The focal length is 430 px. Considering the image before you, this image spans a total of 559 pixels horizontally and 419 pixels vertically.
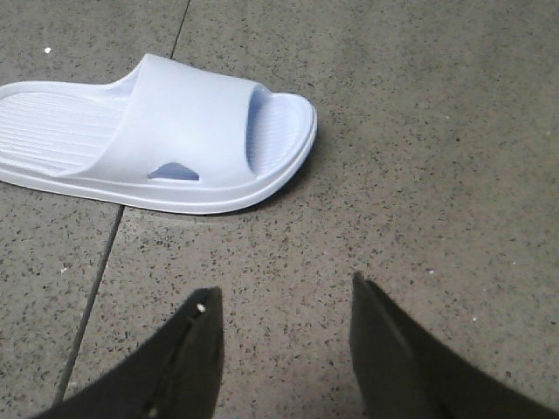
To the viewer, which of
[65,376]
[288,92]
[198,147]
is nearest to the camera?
[65,376]

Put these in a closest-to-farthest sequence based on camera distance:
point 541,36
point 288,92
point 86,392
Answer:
1. point 86,392
2. point 288,92
3. point 541,36

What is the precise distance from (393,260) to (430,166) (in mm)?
86

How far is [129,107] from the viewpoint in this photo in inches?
10.33

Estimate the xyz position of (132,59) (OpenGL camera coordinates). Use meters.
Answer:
(-0.126, 0.122, -0.378)

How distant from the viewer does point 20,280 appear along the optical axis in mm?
256

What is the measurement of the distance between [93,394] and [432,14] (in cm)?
45.7

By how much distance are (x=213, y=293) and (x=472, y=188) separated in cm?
25.1

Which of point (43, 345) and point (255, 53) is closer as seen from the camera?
point (43, 345)

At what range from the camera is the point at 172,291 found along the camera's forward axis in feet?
0.834

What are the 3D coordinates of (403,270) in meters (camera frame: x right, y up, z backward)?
(0.078, -0.044, -0.265)

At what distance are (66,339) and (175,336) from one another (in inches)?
7.22

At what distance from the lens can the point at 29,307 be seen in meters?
0.246

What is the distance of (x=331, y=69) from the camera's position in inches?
14.82

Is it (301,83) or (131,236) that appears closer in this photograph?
(131,236)

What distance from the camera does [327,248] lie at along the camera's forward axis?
273mm

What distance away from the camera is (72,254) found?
0.267 m

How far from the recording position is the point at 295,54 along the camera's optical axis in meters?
0.388

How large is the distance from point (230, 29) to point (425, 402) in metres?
0.400

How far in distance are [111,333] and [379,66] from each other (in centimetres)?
29.9

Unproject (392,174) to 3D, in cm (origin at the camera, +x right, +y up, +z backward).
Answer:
(8.3, 1.8, -30.9)

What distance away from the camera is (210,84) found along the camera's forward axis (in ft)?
0.942

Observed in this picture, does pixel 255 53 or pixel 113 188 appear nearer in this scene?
pixel 113 188
